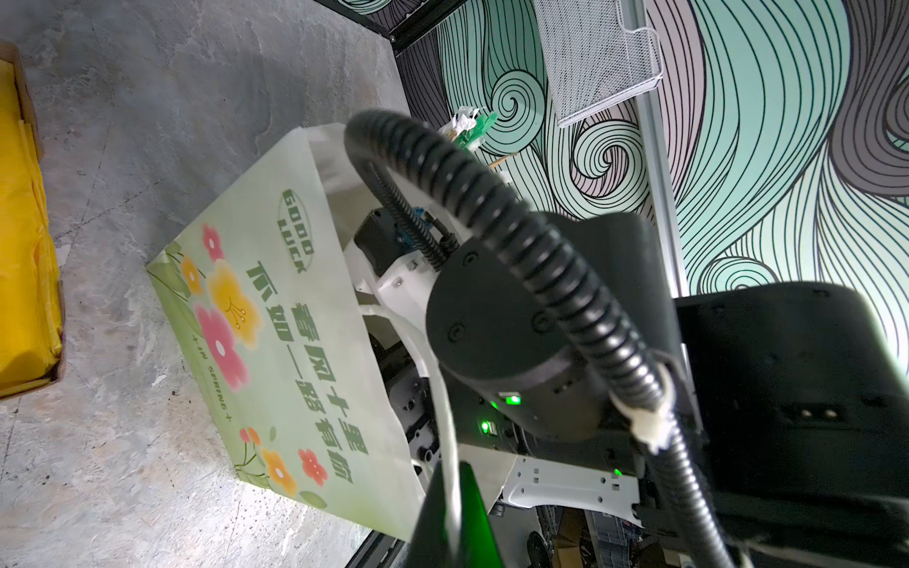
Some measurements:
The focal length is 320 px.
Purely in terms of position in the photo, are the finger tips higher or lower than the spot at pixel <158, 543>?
Higher
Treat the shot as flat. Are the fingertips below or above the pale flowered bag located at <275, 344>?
Below
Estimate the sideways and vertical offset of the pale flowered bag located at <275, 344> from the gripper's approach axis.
Left by 10.1 cm, down by 2.4 cm
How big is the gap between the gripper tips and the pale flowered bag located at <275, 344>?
Around 14.3 cm
